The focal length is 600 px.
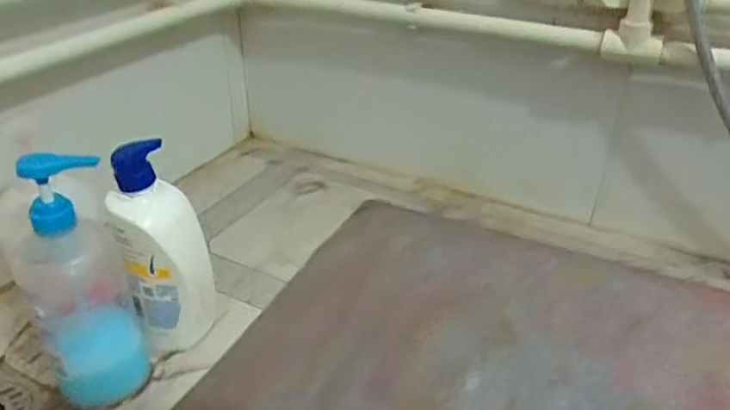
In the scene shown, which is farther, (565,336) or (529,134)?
(529,134)

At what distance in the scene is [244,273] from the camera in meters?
0.777

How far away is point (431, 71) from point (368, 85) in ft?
0.557

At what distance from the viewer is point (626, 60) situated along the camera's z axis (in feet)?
2.355

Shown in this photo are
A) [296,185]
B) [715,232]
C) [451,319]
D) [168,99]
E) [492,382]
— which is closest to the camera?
[492,382]

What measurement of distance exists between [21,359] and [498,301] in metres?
0.550

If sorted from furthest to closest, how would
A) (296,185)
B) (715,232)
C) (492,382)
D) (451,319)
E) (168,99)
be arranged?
(168,99), (296,185), (715,232), (451,319), (492,382)

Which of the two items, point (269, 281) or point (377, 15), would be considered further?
point (377, 15)

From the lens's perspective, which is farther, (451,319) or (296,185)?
(296,185)

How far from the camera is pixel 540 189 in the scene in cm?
93.1

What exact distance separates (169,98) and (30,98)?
0.246 metres

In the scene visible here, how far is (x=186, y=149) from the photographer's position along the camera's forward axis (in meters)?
1.169

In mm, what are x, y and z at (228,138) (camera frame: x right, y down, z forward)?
(-262, -128, 1145)

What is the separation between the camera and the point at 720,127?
76.5 centimetres

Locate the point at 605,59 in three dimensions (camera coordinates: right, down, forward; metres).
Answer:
(0.296, -0.180, 0.733)

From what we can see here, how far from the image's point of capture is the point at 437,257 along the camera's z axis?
2.700ft

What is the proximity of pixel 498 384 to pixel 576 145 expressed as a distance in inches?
15.37

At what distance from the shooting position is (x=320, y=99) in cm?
117.2

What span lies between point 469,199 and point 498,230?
3.38 inches

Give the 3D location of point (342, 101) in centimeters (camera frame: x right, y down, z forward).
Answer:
(-4.4, -20.0, 114.9)

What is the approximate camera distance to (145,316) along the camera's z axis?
641 mm

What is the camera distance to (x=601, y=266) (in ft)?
2.640

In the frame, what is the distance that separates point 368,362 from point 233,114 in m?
0.618
